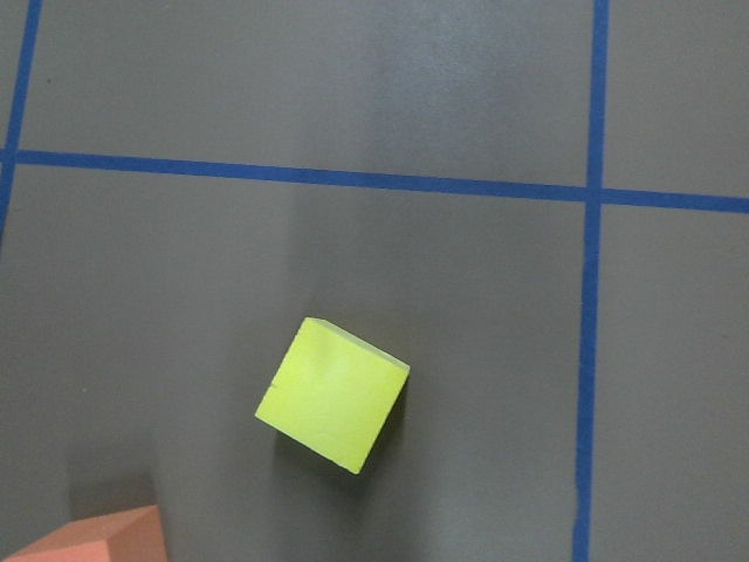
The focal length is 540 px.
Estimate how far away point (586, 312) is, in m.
0.341
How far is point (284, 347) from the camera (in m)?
0.351
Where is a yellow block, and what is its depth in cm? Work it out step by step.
Pixel: (331, 395)
Endpoints: (281, 366), (384, 420)
Size in pixels = √((384 − 281)² + (420 − 366)²) = 116 px
Actual size ≈ 6.1 cm
Distance from the camera = focal length × actual size / size in pixels = 540 × 6.1 / 116 = 28.4 cm
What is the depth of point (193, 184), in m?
0.367
